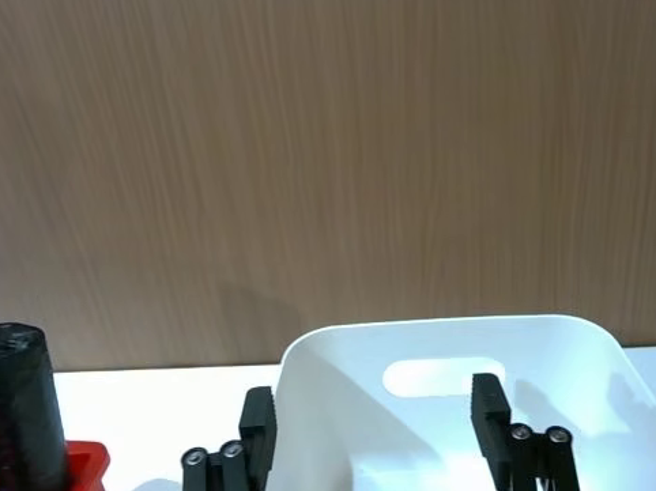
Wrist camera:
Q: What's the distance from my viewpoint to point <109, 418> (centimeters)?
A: Point <109, 418> sits about 47.2 cm away.
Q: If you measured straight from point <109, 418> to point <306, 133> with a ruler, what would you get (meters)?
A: Around 0.296 m.
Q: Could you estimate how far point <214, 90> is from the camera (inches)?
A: It's about 15.5 in away.
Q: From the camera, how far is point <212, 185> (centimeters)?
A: About 43.0 cm.
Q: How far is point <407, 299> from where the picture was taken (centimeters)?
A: Approximately 46.0 cm.
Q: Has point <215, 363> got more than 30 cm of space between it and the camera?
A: Yes.
